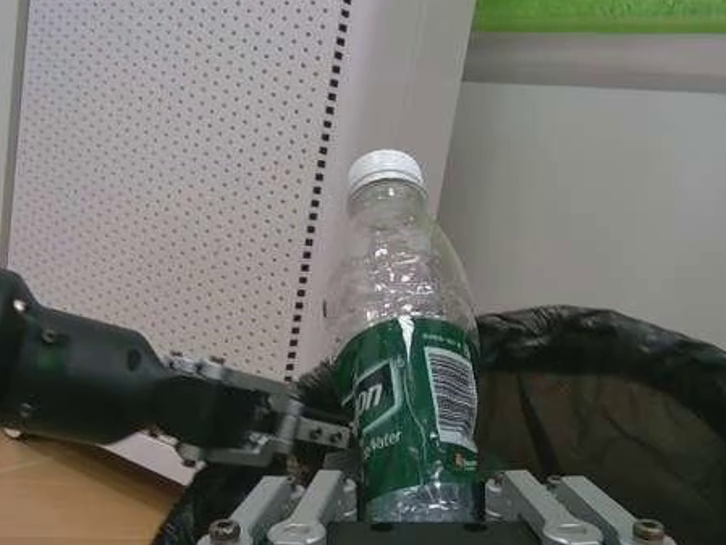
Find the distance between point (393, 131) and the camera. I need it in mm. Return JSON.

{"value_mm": 750}

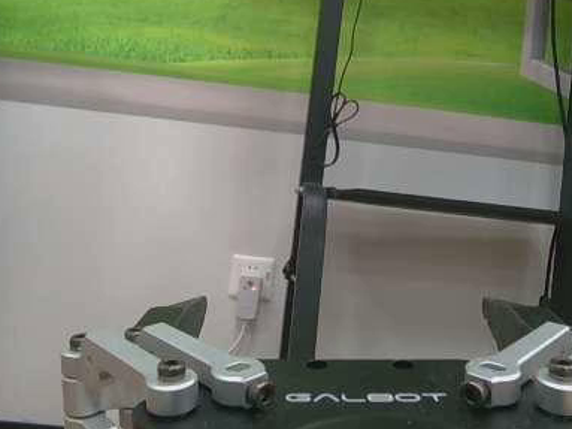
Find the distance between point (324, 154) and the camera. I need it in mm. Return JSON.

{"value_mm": 1058}

